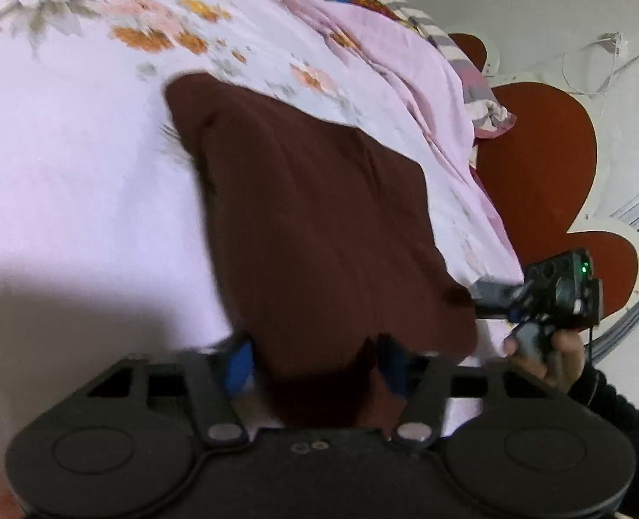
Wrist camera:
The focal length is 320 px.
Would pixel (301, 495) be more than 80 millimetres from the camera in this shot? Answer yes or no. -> No
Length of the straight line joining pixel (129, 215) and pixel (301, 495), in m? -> 0.130 metres
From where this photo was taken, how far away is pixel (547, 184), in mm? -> 932 millimetres
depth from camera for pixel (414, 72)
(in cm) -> 70.0 centimetres
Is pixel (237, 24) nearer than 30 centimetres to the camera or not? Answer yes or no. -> No
